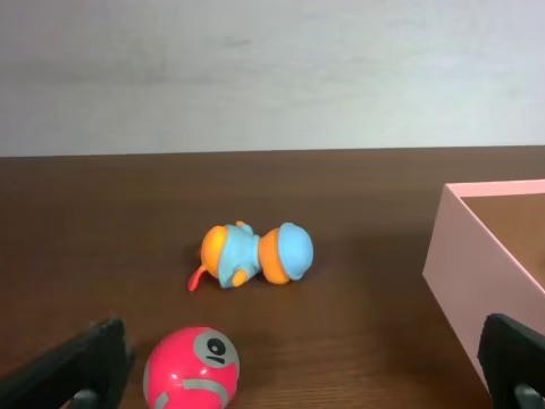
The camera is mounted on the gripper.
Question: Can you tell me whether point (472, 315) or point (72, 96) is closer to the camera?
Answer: Between point (472, 315) and point (72, 96), the lens is nearest to point (472, 315).

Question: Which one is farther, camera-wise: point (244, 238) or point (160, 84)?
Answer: Of point (244, 238) and point (160, 84), the more remote from the camera is point (160, 84).

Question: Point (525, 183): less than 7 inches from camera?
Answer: nope

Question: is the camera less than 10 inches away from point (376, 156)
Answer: nope

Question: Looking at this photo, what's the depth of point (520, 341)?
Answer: The depth of point (520, 341) is 2.9 inches.

